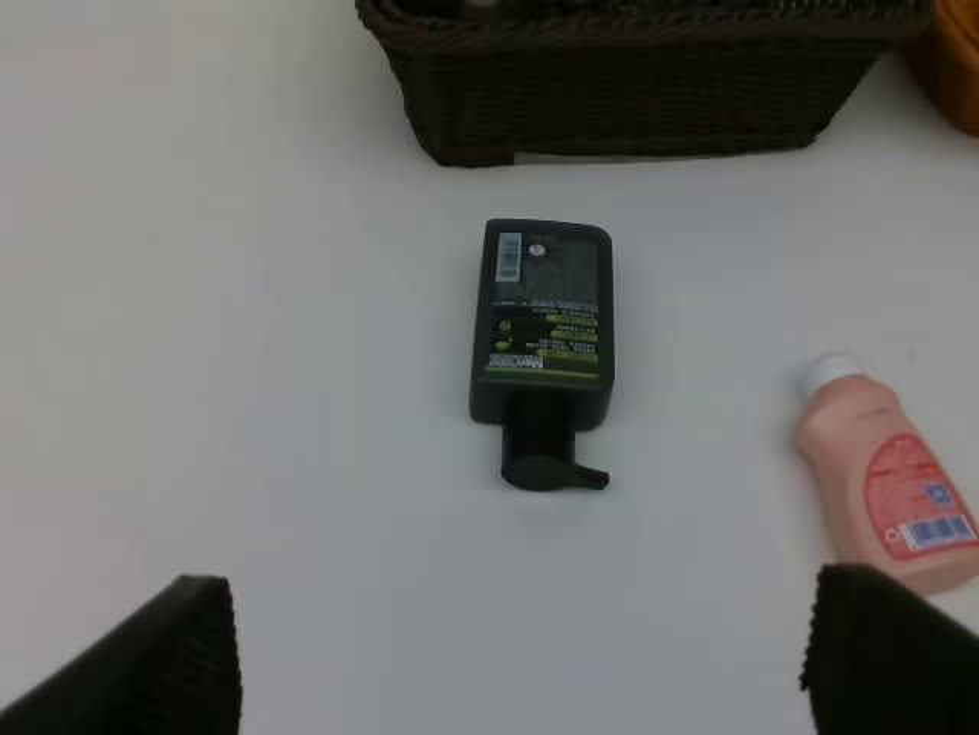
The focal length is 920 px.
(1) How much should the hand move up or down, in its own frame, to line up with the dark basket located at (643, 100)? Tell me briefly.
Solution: Should be 0.6 in up.
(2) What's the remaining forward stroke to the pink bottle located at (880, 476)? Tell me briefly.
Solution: 9.3 in.
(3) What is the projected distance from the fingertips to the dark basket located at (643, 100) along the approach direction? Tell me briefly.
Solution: That'd be 16.1 in.
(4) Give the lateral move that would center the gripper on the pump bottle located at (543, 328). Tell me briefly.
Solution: Looks like 0.8 in right.
